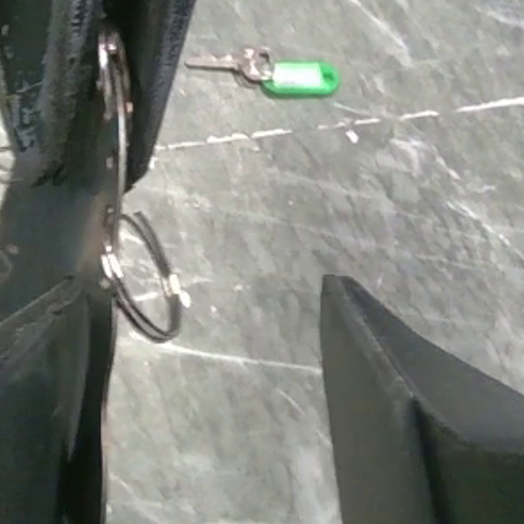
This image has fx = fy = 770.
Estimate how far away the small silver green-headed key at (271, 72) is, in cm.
44.9
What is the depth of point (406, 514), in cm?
7.2
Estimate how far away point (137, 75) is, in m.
0.145
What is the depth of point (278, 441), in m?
0.372
